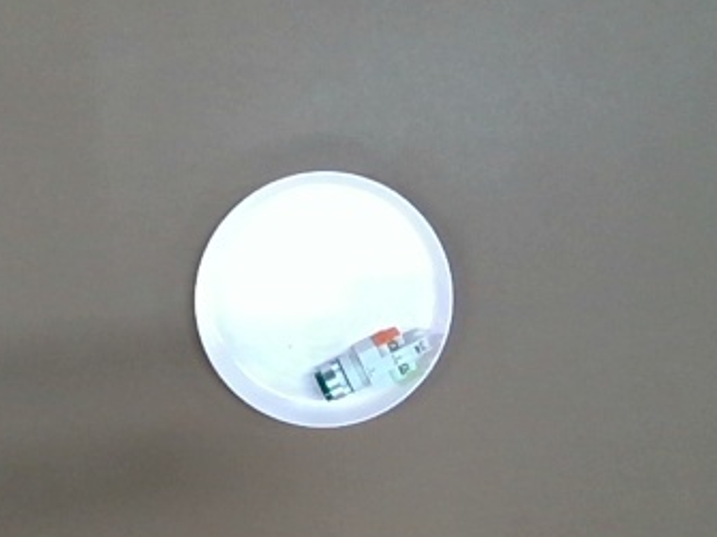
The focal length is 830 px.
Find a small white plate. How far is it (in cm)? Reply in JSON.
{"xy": [322, 259], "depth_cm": 61.2}
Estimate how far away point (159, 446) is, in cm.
63.6
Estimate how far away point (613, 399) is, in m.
0.623
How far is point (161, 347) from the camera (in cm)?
62.5
